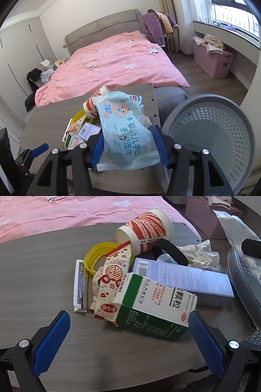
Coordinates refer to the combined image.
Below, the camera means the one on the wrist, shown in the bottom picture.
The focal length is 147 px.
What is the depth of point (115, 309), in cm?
16.0
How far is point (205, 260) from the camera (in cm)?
20.9
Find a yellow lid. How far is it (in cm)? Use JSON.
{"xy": [97, 256], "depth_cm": 24.3}
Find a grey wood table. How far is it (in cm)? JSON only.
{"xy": [9, 284], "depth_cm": 19.3}
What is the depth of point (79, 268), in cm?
21.0
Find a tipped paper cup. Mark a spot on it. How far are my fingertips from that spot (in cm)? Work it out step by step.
Where the fingertips would meet: at (129, 313), depth ≈ 13.1 cm
Tipped paper cup: at (145, 229), depth ≈ 21.8 cm
Forward = object depth - fingertip depth = 21.8 - 13.1 = 8.7 cm
Right of the fingertips ≈ 2.6 cm
Down from the fingertips ≈ -10.5 cm
Distance = √(forward² + right² + down²) = √(8.7² + 2.6² + (-10.5)²) = 13.9 cm
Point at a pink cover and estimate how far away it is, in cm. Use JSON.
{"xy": [71, 198], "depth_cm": 64.8}
